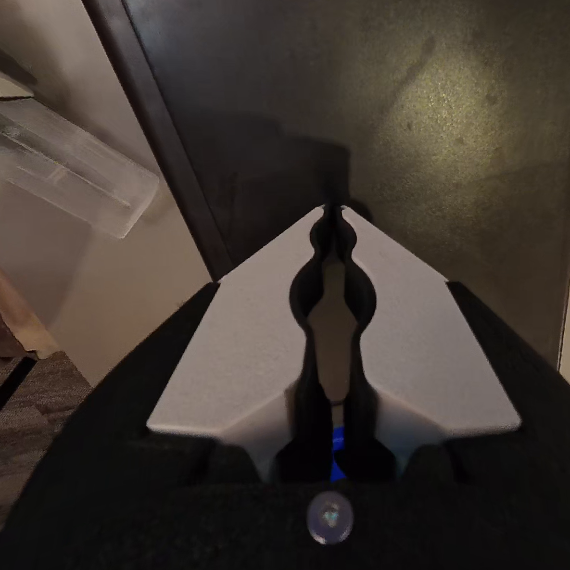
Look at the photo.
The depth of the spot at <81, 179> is 36.1 cm.
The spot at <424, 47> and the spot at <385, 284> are 8.3 cm apart.
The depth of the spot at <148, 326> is 48.1 cm.
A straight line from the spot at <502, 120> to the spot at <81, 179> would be 34.8 cm long.
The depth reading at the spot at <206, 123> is 13.4 cm.
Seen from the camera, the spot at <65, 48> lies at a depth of 31.3 cm.
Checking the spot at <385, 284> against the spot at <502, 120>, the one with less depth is the spot at <385, 284>.
